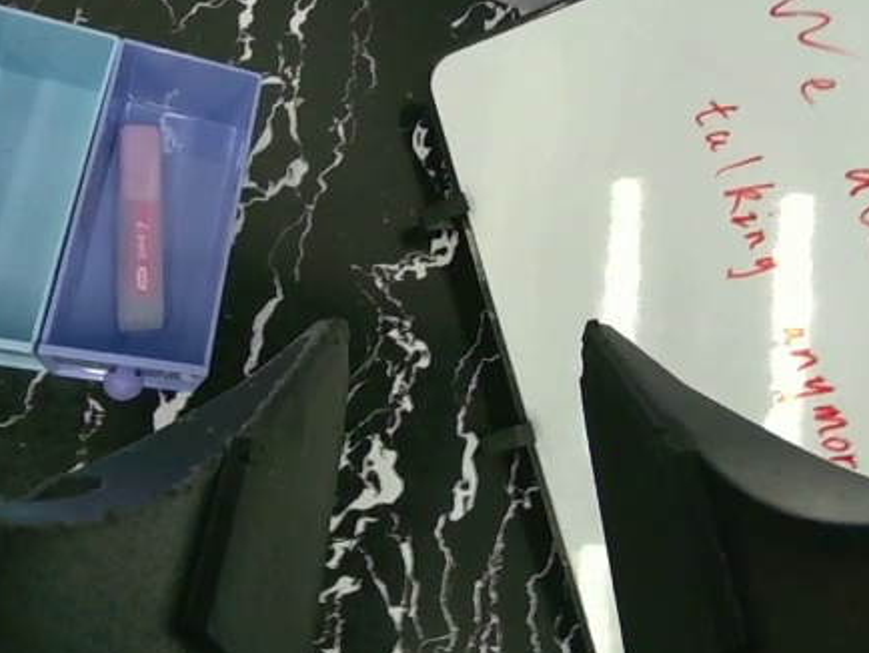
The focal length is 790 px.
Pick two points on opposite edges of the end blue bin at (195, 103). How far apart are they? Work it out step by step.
Real span: about 18.1 cm
Edges: (114, 395), (198, 59)
Span in pixels = sqrt((198 - 114)^2 + (395 - 59)^2) = 346 px
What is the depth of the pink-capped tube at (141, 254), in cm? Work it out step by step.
Real span: about 11.6 cm
Edges: (141, 125), (141, 329)
Span in pixels = 329 - 125 = 204 px
Depth = focal length * real span / span in pixels = 790 * 11.6 / 204 = 44.9 cm
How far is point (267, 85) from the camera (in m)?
0.51
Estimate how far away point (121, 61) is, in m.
0.40
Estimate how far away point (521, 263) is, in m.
0.49
